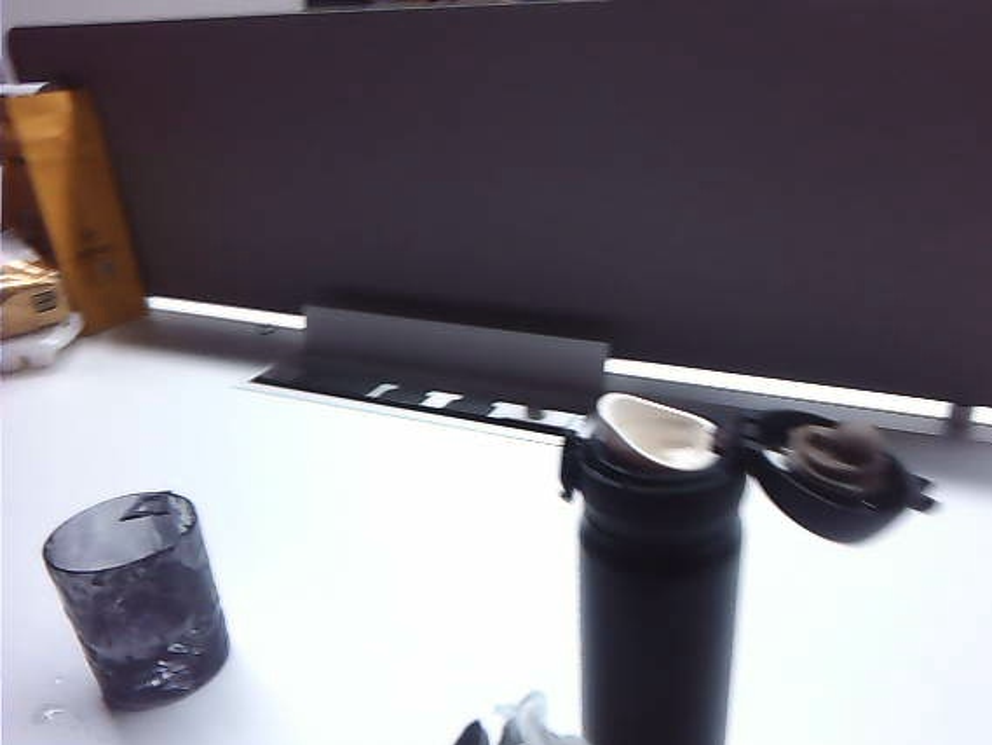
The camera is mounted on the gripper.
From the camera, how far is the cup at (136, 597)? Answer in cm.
about 41.5 centimetres

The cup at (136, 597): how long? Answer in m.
about 0.120 metres

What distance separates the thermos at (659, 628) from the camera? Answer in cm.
about 28.1 centimetres

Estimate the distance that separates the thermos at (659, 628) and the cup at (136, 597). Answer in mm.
about 290 millimetres

